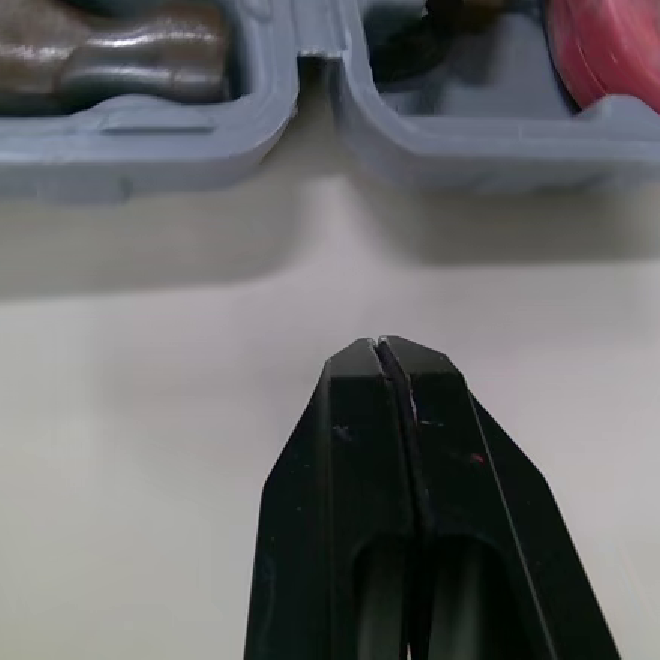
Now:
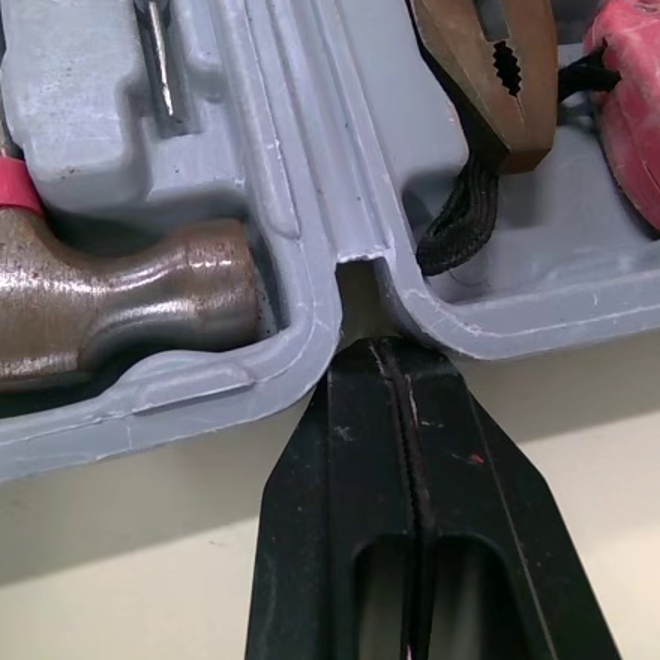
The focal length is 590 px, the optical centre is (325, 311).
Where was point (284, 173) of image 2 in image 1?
moved
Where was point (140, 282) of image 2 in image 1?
moved
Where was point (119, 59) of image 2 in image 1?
out of view
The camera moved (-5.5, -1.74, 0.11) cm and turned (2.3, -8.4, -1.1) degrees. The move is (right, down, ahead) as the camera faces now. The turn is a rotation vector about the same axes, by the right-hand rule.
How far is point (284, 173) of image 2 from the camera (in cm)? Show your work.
Match in image 1: it moved, so can't triangulate
Depth by eye ≈ 8.4 cm
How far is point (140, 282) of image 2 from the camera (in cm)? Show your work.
Match in image 1: it moved, so can't triangulate
Depth by eye ≈ 8.2 cm
